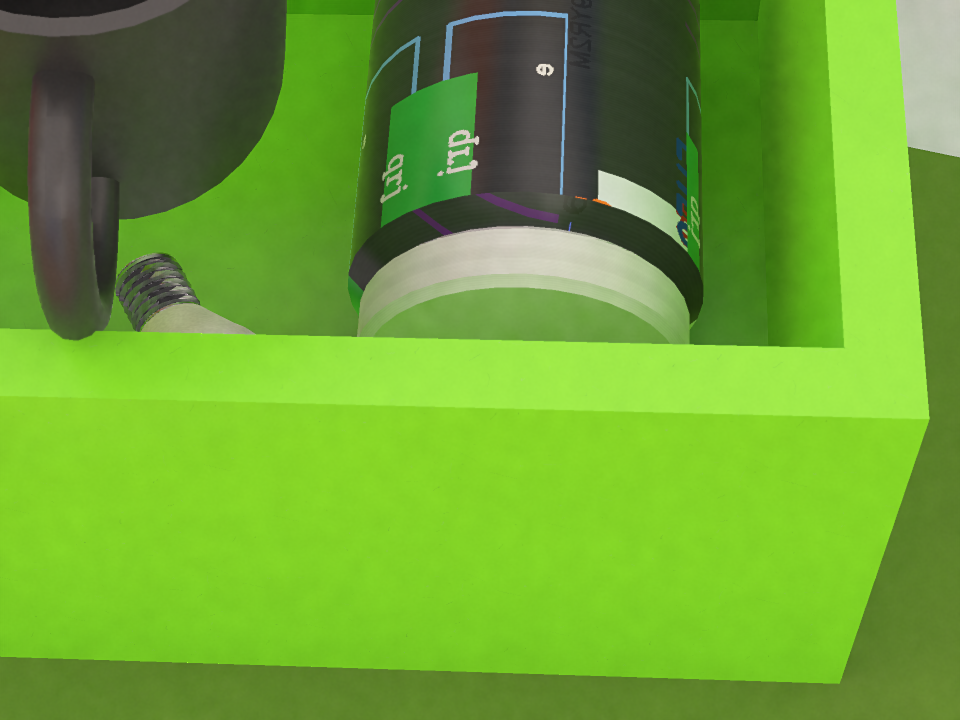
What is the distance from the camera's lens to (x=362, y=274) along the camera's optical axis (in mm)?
425

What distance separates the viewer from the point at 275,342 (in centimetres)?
33.9

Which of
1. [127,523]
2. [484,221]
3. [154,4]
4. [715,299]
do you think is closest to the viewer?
[154,4]

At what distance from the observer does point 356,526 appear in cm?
37.3

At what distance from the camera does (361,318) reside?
0.419m

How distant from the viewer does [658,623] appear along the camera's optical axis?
406mm

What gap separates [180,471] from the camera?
1.170 ft

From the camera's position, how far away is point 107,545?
38.6cm

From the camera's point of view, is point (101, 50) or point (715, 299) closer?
point (101, 50)

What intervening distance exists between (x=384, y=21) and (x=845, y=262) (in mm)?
151

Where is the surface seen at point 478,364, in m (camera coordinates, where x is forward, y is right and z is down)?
(0.335, 0.000, 0.001)

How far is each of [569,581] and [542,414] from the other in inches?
2.69

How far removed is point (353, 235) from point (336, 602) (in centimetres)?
8.2

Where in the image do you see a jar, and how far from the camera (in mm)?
[531, 172], 403 mm

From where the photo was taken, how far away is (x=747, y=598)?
0.393m

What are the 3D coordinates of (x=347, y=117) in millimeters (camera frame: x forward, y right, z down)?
(511, -35, -63)

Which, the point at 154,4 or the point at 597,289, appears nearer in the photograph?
the point at 154,4
